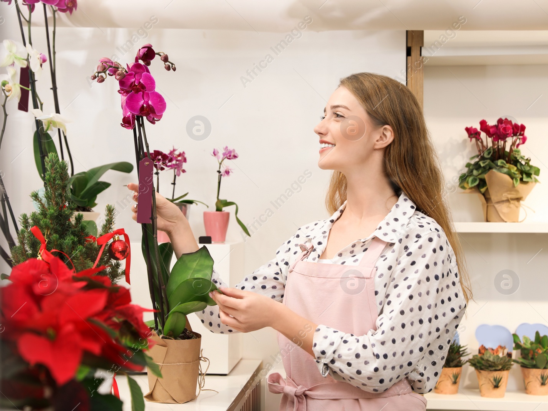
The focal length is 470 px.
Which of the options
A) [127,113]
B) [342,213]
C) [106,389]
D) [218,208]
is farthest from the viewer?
[218,208]

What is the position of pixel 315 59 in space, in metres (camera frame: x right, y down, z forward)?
(0.14, -0.49, 1.57)

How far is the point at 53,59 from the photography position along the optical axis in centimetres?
143

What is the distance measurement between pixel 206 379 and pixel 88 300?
3.88 feet

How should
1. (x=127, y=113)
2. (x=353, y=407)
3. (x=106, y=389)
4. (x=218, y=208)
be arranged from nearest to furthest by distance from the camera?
(x=106, y=389) → (x=127, y=113) → (x=353, y=407) → (x=218, y=208)

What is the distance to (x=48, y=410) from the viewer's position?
0.21m

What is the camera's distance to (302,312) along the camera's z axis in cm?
105

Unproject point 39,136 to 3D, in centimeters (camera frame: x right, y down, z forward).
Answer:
(-61, -18, 122)

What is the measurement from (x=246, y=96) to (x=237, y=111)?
0.06 m

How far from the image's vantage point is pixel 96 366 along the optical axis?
0.24 meters

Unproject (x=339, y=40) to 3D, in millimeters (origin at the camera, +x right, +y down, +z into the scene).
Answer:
(218, -548, 1567)

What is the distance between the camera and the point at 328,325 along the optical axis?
1.01 m

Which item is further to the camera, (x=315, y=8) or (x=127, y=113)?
(x=315, y=8)

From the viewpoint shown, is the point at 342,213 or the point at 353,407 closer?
the point at 353,407

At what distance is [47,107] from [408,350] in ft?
4.60

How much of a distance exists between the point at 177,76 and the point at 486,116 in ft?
3.54

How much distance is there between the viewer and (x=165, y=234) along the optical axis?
1.29m

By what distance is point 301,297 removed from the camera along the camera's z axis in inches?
41.7

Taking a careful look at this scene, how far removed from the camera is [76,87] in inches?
63.4

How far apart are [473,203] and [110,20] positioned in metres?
1.33

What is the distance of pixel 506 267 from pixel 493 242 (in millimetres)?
95

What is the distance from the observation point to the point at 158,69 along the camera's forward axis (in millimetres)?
1608
